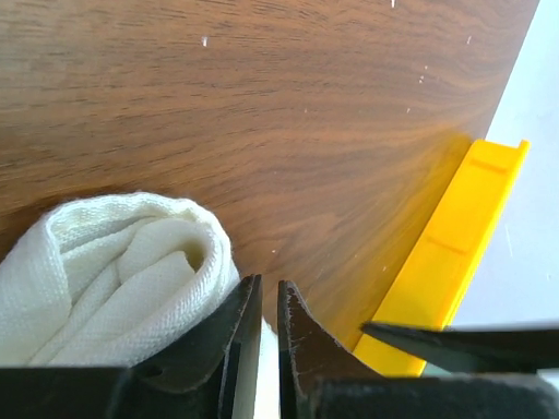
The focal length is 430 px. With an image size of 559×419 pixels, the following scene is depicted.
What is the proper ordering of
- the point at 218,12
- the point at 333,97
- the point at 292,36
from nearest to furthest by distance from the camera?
the point at 218,12, the point at 292,36, the point at 333,97

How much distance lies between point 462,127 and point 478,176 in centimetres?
9.0

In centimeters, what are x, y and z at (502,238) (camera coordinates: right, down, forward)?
(37.7, 4.9, 70.3)

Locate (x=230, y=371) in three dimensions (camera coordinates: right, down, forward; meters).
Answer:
(-0.010, 0.032, 0.085)

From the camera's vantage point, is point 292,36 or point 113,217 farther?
point 292,36

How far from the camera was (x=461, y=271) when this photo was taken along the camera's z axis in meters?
0.416

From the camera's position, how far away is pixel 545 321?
2.304 feet

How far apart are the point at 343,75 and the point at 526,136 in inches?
23.52

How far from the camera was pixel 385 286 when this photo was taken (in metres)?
0.411

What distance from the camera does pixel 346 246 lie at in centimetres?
25.7

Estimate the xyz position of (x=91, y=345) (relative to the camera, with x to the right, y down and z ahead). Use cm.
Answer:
(-3.8, 2.8, 8.7)

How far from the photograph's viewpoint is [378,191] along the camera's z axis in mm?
266

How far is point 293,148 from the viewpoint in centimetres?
15.6

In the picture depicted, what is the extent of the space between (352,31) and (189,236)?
10.4 cm

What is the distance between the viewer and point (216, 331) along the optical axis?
9.4cm

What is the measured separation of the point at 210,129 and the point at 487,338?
0.591 ft

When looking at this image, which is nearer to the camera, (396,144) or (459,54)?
(396,144)

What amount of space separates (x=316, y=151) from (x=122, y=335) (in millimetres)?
110

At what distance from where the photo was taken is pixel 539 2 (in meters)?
0.554

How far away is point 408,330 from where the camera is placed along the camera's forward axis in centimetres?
23.5

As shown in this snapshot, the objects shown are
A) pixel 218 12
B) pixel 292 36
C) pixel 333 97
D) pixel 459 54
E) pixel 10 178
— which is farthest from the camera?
pixel 459 54

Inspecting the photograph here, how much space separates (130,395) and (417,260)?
1.426 feet
